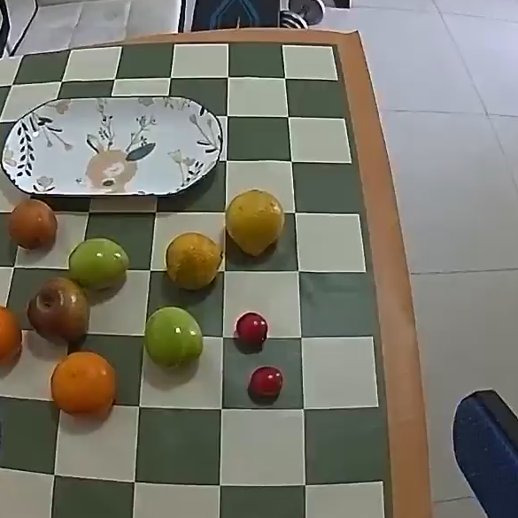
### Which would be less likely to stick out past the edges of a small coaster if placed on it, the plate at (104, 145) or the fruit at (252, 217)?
The fruit

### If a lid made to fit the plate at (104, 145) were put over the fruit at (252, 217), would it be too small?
No

